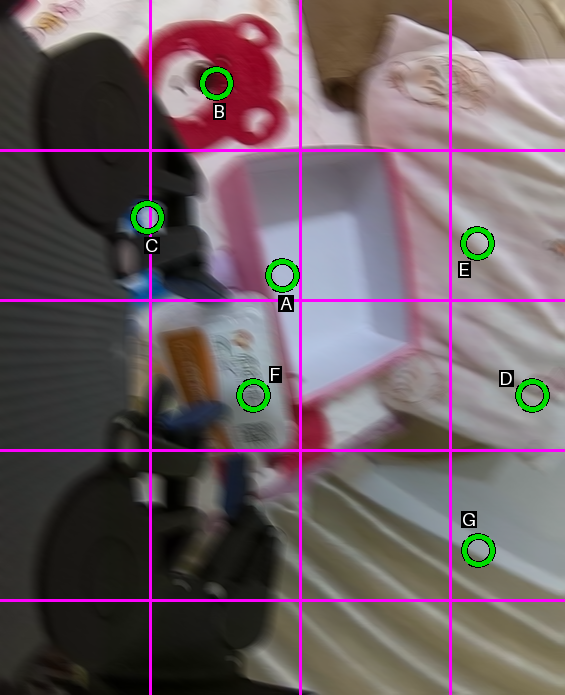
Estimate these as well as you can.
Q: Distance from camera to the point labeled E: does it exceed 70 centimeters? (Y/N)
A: N.
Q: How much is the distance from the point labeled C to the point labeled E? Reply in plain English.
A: About 41.8 centimeters, straight-line.
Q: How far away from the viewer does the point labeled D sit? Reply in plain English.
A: Estimated at 38.4 centimeters.
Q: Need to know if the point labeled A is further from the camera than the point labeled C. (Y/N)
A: Y.
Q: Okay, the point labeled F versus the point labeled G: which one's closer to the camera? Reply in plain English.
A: Going with the point labeled F.
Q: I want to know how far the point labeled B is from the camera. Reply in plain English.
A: The point labeled B sits about 31.1 centimeters away.
